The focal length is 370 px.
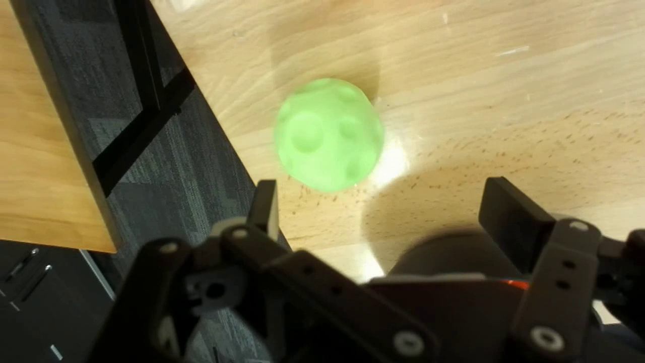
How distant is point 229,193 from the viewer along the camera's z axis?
1317mm

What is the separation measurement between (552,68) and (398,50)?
0.086 meters

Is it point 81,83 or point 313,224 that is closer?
point 313,224

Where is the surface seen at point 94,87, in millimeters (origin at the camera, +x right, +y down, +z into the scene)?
(-710, -296, 1148)

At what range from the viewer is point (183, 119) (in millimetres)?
1165

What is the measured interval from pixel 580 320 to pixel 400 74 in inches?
6.75

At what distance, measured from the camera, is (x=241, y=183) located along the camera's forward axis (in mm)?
1278

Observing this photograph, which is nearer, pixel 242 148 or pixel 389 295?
pixel 389 295

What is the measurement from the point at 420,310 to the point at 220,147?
119.1 centimetres

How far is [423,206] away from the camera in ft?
0.890

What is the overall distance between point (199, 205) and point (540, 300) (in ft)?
4.568

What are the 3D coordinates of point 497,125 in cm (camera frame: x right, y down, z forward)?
(10.7, -3.6, 22.9)

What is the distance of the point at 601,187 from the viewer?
0.800 ft

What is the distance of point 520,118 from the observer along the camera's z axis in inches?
8.83

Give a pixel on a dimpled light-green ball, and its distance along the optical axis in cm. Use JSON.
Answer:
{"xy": [329, 134], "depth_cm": 19.2}

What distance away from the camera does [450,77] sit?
0.216 metres

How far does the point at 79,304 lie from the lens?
59.79 inches

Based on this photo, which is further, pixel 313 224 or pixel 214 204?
pixel 214 204
